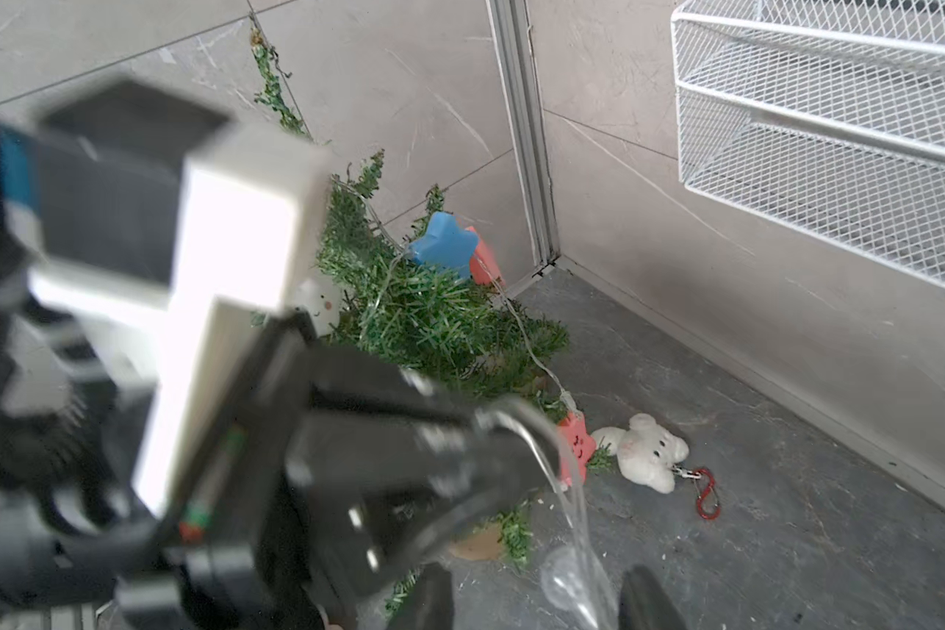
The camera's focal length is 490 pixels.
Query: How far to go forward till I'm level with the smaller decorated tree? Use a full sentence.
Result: Only counting the approach direction, the smaller decorated tree is forward of the fingertip plane by 22.5 cm.
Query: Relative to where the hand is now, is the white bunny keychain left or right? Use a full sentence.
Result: From the hand's current position, the white bunny keychain is to the right.
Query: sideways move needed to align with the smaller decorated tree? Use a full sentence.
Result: The left/right gap between the gripper fingers and the smaller decorated tree measures 8.3 cm to the left.
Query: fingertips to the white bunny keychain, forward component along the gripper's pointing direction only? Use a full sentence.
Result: Only counting the approach direction, the white bunny keychain is forward of the fingertip plane by 33.5 cm.
